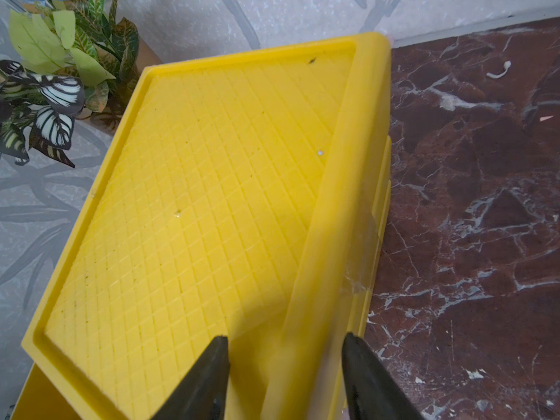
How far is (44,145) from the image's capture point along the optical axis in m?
0.34

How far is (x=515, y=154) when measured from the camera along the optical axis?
0.26 metres

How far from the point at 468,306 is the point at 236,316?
0.26m

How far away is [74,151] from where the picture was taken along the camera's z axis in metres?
0.56

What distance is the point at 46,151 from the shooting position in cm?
34.2

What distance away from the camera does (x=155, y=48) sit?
521 millimetres

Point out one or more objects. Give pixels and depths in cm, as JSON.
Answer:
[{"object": "yellow plastic box", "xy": [211, 199], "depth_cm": 12.6}]

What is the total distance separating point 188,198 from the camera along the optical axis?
0.439 ft

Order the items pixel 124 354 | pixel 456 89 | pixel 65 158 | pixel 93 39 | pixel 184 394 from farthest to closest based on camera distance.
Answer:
pixel 65 158
pixel 93 39
pixel 456 89
pixel 124 354
pixel 184 394

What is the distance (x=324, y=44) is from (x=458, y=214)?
0.25 m

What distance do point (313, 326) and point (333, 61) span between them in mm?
113

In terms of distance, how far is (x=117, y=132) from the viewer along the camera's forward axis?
180 millimetres

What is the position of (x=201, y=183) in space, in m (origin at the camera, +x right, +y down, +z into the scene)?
(-0.044, -0.014, 0.133)

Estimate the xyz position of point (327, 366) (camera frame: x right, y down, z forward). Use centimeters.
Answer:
(1.9, 5.7, 9.1)

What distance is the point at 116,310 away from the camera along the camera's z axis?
5.23 inches

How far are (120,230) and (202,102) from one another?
0.09 metres

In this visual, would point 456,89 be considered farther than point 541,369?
Yes

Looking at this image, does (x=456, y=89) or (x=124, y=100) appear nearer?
(x=456, y=89)
